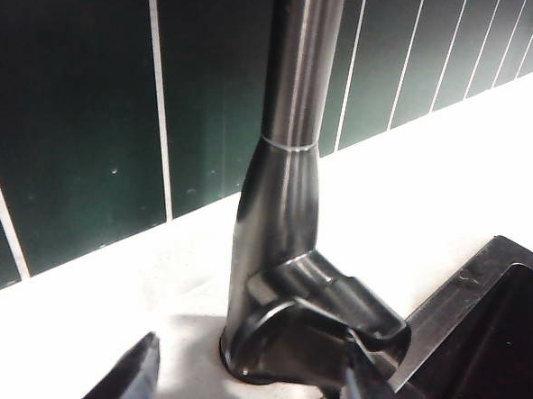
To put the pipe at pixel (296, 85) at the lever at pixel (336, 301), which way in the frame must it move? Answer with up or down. Down.
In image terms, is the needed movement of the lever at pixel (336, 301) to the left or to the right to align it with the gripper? Left.
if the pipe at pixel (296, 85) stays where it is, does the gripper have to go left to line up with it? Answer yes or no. No.
